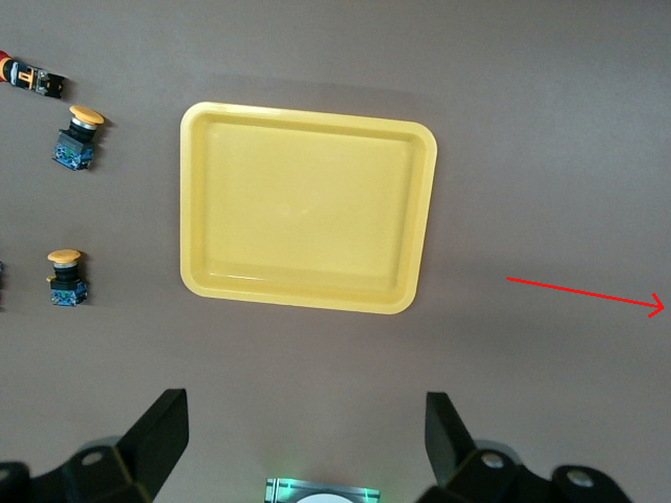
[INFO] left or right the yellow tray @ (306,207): left
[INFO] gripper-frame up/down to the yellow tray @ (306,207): 77 mm up
